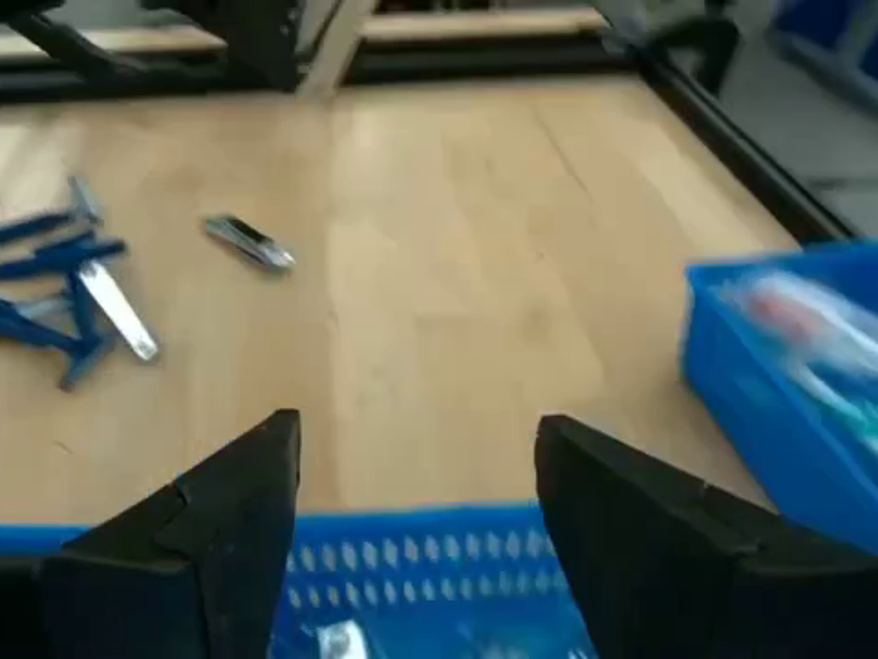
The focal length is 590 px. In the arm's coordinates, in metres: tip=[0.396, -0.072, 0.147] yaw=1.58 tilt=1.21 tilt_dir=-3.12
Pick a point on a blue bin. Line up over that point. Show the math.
Blue bin: at (838, 493)
Spot straight below the gripper: below the image
Offset right in the image: about 0.159 m
Offset up in the image: about 0.051 m
Image right, in the arm's axes = (cos(yaw), sin(yaw)) = (cos(1.58), sin(1.58)) = (-0.009, 1.000)
Image up, in the arm's axes = (-sin(yaw), cos(yaw)) = (-1.000, -0.009)
Move = offset right * image right + offset up * image up = 0.159 * (-0.009, 1.000) + 0.051 * (-1.000, -0.009) = (-0.052, 0.159) m
New position = tip + move = (0.396, -0.072) + (-0.052, 0.159) = (0.344, 0.087) m
Length of the move = sqrt((-0.052)^2 + 0.159^2) = 0.167 m
Lined up before the move (within 0.02 m)? 0.167 >= 0.02, so no
